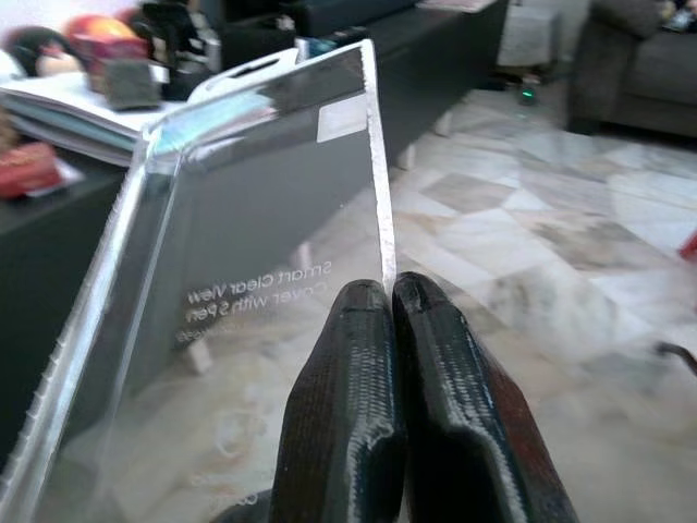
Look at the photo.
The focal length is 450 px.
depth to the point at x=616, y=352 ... 40.3 inches
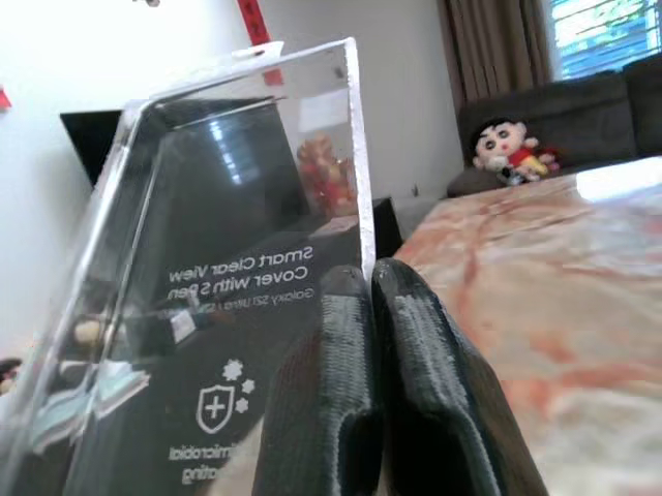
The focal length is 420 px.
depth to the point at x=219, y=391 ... 4.5 inches
